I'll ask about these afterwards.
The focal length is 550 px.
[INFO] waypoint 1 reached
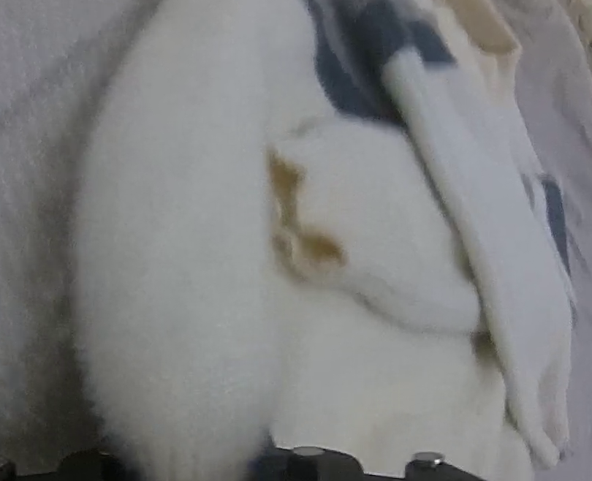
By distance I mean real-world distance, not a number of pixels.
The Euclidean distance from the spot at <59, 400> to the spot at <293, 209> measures 126 mm.
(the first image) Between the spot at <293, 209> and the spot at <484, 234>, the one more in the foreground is the spot at <293, 209>.
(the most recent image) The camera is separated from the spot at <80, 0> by 194 mm.
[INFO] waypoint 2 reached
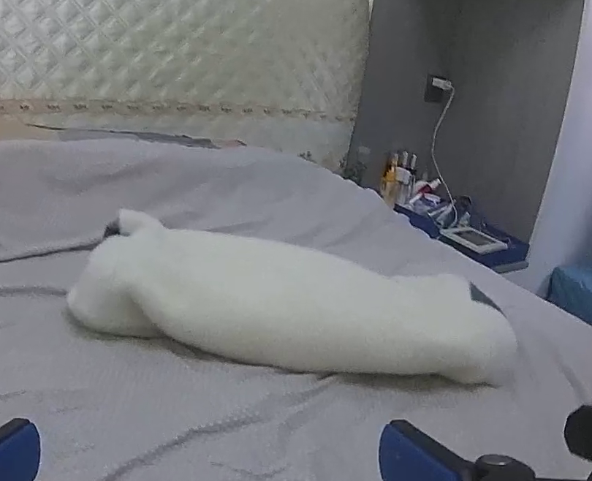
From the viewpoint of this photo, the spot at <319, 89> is 1392 mm away.
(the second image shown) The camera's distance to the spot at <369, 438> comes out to 485 mm.
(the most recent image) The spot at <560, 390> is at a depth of 618 mm.
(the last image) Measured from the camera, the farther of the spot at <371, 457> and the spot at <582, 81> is the spot at <582, 81>.
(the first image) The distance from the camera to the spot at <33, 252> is 154 mm.
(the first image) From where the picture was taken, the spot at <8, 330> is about 141 mm away.
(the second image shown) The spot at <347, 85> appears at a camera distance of 1446 mm.
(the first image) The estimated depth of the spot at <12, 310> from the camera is 143 mm.
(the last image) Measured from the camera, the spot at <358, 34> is 1420 mm away.
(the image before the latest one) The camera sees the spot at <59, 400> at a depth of 148 mm.
